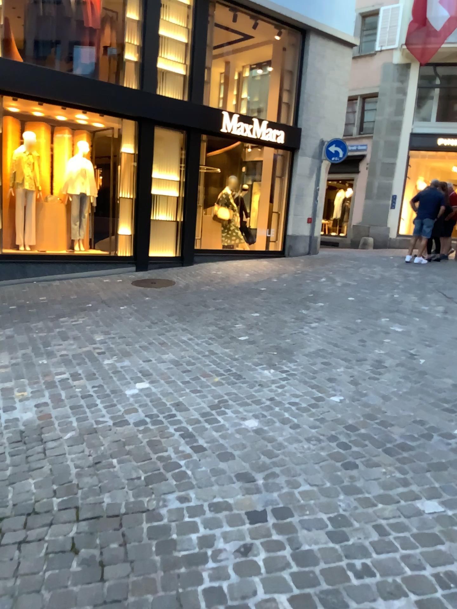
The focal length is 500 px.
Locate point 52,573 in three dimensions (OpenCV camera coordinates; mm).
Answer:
(-643, 1012, 1847)

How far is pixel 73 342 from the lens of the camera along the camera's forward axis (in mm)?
4957

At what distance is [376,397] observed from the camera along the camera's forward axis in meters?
3.44

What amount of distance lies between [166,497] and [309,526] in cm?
66

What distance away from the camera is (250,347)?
15.3 feet

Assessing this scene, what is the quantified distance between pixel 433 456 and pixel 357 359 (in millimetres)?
1685

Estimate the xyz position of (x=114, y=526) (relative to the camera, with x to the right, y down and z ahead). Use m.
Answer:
(-0.48, 0.96, 2.12)

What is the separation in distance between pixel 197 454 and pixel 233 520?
61cm

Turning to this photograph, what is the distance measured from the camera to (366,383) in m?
3.72

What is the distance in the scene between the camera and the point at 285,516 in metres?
2.16

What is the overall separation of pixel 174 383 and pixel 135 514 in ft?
5.38

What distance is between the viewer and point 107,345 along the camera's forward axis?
4.85m

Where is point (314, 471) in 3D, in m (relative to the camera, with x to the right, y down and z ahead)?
(0.43, 0.87, 2.52)

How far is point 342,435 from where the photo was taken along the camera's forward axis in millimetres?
2895

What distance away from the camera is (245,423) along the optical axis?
3.07m

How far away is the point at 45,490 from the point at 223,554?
3.21 feet

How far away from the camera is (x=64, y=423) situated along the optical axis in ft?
10.3

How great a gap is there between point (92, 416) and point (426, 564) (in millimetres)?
2132
